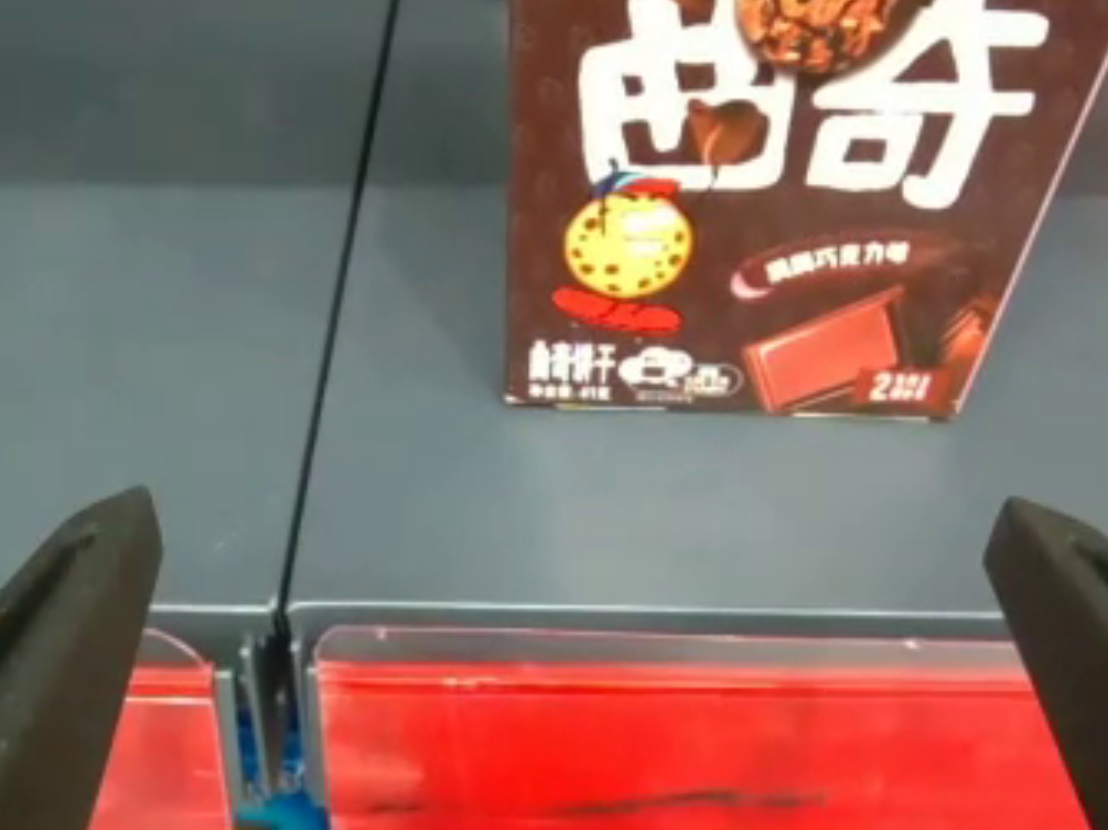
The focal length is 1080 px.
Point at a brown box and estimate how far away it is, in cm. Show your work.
Position in the image: (798, 127)
Edge pixels: (513, 182), (1049, 193)
Span in the image = √((1049 - 513)² + (193 - 182)²) = 536 px
True span ≈ 10.6 cm
Distance = focal length × true span / span in the image = 1080 × 10.6 / 536 = 21.4 cm
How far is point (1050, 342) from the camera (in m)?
0.263
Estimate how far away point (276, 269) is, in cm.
27.0
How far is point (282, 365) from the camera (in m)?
0.250
